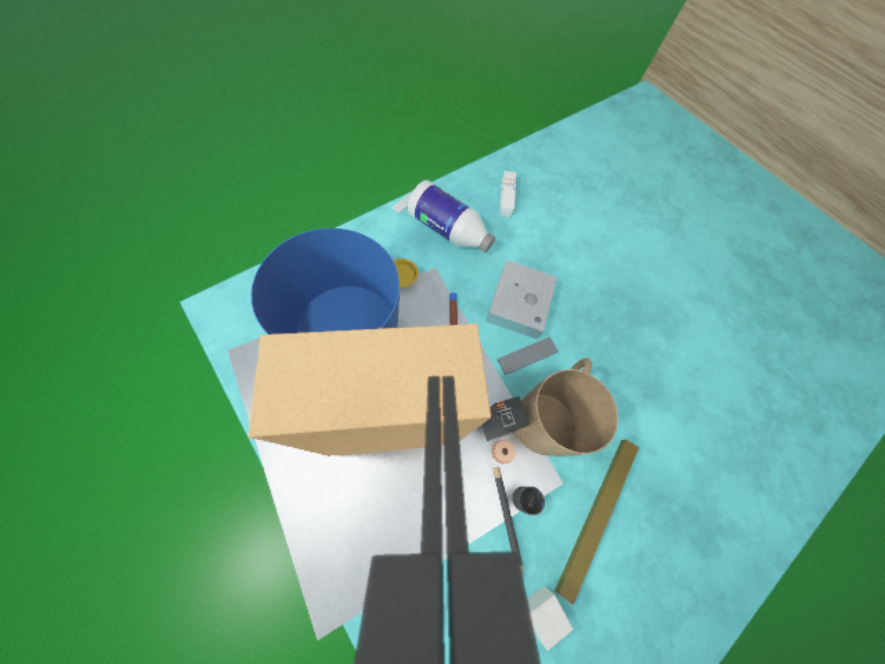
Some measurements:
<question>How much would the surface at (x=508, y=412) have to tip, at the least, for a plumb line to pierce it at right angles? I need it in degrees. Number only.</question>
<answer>1</answer>
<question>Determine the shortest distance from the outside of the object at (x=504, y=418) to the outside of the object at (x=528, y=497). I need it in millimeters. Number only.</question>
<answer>66</answer>
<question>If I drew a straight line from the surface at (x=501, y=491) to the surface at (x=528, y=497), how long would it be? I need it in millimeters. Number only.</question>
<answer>39</answer>
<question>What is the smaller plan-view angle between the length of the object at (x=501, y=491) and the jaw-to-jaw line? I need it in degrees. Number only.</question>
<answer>80</answer>
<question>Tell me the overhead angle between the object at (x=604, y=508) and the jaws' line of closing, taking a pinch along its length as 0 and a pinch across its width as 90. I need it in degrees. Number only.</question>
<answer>54</answer>
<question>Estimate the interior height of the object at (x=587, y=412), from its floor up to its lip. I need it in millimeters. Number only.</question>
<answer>106</answer>
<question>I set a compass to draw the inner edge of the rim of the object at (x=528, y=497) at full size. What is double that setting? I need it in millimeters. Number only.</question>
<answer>29</answer>
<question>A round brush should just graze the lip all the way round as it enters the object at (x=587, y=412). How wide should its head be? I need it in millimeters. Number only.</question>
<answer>92</answer>
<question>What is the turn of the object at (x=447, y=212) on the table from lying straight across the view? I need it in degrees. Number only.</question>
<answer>38</answer>
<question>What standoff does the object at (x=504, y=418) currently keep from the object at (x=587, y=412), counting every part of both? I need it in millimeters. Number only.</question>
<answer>9</answer>
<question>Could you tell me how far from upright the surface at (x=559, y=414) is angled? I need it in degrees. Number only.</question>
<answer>89</answer>
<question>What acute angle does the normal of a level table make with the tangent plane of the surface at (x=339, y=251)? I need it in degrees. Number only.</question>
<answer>4</answer>
